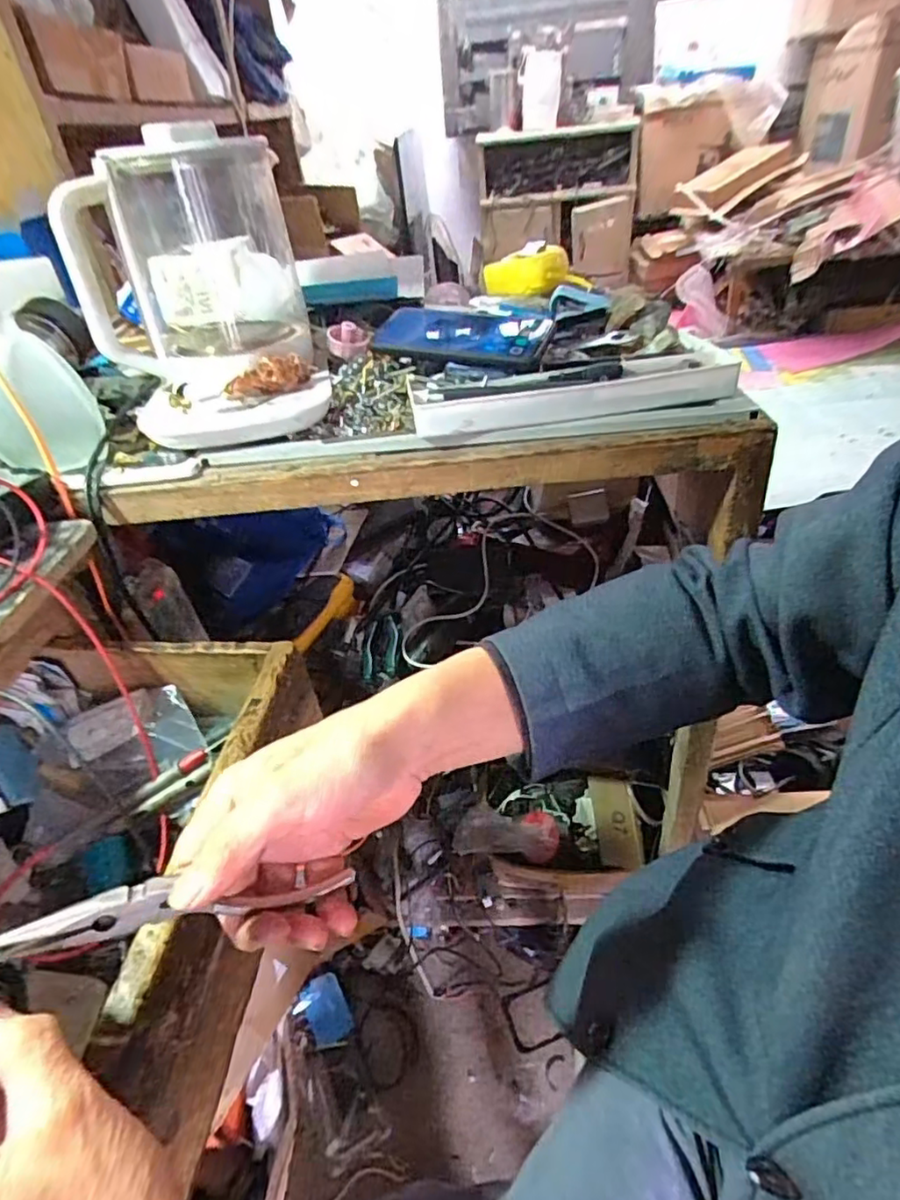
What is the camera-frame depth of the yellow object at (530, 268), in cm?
67.5
